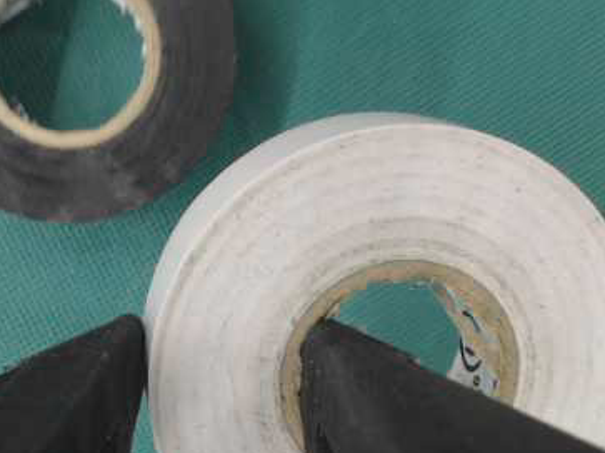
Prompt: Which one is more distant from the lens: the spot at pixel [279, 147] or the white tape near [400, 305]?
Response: I'd go with the white tape near [400, 305].

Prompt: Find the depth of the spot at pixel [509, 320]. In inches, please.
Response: That's 6.1 in.

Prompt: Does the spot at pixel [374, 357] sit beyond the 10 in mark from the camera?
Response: No

